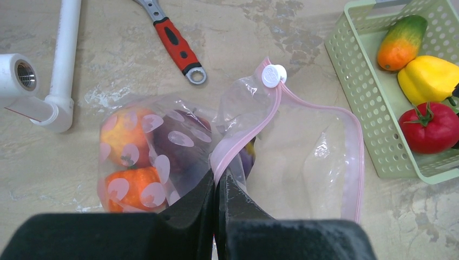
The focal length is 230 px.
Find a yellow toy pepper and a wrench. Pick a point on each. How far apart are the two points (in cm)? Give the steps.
Yellow toy pepper: at (427, 77), depth ≈ 38.6 cm
Wrench: at (182, 54), depth ≈ 37.8 cm
Difference in the image plane ≈ 41.1 cm
Depth difference = 38.6 − 37.8 = 0.8 cm
Total distance = √(difference in the image plane² + depth difference²) = √(41.1² + 0.8²) = 41.1 cm
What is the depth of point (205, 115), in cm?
36.8
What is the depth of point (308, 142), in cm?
38.9
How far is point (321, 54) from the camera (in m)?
0.44
